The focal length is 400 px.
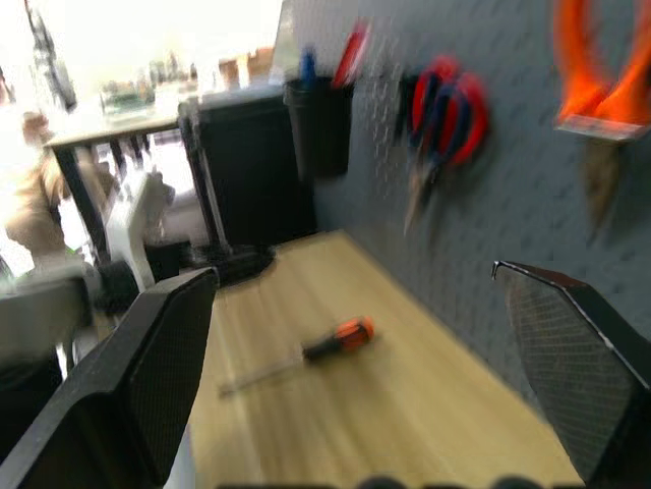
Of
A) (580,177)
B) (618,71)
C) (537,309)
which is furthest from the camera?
(580,177)

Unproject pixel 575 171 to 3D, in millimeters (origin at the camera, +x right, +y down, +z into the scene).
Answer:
(155, -46, 242)

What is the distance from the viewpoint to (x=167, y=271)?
30.9cm

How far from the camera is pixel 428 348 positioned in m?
0.424

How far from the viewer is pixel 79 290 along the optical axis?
0.268m

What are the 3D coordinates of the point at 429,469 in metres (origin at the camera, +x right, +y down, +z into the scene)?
(0.087, 0.176, 0.317)

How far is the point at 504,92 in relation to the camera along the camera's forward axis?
27.4 cm

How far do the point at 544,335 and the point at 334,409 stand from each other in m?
0.324

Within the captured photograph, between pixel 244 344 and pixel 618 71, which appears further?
pixel 244 344

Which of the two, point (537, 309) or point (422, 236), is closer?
point (537, 309)

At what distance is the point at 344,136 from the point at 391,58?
95 mm

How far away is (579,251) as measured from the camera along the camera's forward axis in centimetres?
25.5

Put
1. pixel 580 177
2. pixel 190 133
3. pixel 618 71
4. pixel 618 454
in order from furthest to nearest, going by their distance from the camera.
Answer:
pixel 190 133, pixel 580 177, pixel 618 71, pixel 618 454

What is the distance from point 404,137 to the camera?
40.4 cm

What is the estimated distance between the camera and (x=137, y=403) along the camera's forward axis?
64 mm

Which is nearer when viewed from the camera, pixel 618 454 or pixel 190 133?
pixel 618 454

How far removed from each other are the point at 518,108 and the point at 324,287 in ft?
1.097

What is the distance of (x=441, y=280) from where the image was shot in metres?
0.416

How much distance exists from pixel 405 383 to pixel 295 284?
0.710ft

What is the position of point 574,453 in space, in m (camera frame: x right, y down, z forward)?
(0.047, 0.039, 0.075)

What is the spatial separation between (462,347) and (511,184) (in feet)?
0.642

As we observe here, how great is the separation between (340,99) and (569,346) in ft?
1.273

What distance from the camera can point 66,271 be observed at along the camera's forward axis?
0.270 m
